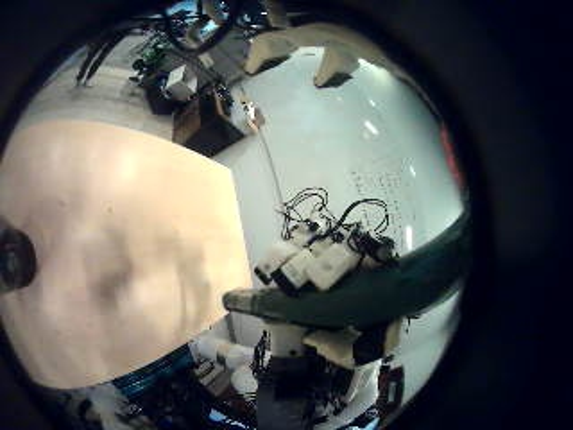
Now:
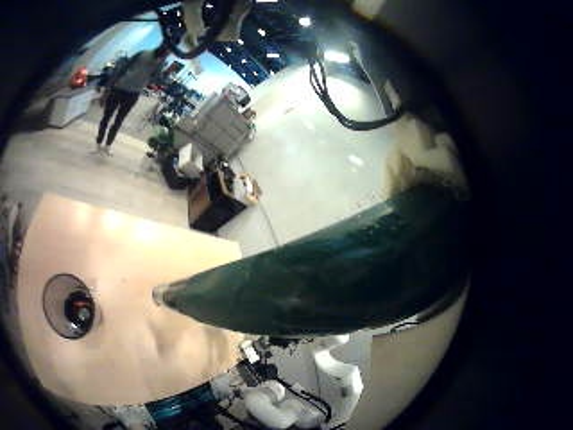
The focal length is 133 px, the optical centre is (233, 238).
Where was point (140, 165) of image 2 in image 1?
[121, 91]
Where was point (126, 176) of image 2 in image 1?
[103, 103]
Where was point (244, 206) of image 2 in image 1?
[242, 135]
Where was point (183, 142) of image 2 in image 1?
[175, 64]
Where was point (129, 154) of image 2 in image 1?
[111, 83]
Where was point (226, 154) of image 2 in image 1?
[226, 80]
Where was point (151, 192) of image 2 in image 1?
[130, 117]
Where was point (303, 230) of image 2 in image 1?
[309, 171]
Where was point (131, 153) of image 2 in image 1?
[113, 81]
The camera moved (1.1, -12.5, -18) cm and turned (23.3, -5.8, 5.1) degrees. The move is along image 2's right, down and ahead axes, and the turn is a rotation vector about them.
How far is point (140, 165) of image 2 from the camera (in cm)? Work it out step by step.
Match in image 1: (121, 91)
Lens distortion: too large to triangulate
Estimated depth ≈ 152.5 cm
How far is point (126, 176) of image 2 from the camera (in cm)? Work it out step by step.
Match in image 1: (103, 103)
Lens distortion: too large to triangulate
Estimated depth ≈ 128.8 cm
